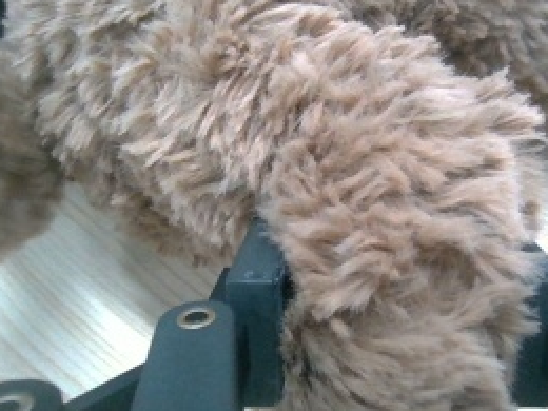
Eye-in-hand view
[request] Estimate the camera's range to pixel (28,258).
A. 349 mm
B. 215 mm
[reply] B
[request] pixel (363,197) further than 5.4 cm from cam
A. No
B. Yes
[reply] B
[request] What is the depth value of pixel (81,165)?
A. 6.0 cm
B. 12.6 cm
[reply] B
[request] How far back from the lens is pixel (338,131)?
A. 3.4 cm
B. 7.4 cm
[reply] B
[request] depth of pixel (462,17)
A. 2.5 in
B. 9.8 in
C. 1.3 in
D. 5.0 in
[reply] D
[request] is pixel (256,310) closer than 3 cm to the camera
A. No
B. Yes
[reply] A
